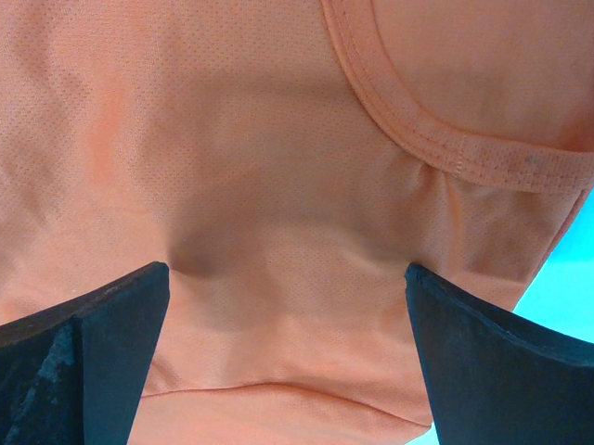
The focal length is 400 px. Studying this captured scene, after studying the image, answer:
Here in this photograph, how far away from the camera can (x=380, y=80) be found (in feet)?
0.375

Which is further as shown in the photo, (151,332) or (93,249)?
(93,249)

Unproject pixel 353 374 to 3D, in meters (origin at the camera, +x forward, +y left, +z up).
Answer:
(0.182, -0.025, -0.068)

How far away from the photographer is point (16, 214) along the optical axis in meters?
0.148

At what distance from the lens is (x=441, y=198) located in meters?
0.133

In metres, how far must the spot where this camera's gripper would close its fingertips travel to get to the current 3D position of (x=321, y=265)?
0.014

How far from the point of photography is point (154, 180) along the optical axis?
0.448 feet

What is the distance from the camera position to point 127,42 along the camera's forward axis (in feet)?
0.372

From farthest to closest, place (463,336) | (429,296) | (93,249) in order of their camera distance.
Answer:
1. (93,249)
2. (429,296)
3. (463,336)

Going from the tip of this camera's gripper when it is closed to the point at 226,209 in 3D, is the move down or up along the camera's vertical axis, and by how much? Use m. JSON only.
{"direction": "up", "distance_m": 0.022}

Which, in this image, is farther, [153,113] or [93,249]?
[93,249]

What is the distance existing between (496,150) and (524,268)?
4.9 cm

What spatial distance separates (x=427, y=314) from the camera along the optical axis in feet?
0.400

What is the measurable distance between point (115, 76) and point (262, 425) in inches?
6.91

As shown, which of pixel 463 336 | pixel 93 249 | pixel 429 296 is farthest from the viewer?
pixel 93 249

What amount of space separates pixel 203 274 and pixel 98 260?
0.042m

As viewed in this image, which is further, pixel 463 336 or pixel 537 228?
pixel 537 228

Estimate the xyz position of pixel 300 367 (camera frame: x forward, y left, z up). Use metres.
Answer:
(0.181, -0.001, -0.065)

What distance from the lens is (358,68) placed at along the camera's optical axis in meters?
0.112

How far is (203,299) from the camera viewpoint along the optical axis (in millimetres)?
164

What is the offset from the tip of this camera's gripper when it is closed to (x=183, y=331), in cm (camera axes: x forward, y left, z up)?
(2.5, 4.5, -2.9)

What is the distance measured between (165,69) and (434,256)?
4.28 inches

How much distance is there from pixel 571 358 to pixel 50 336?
94 mm

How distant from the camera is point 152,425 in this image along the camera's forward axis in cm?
21.8

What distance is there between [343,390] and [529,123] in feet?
0.448

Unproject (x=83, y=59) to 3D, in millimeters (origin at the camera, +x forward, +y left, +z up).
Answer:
(117, 62, 48)

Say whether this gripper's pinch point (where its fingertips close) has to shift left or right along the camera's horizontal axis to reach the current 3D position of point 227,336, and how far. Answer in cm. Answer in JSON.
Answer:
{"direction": "left", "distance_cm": 2.6}
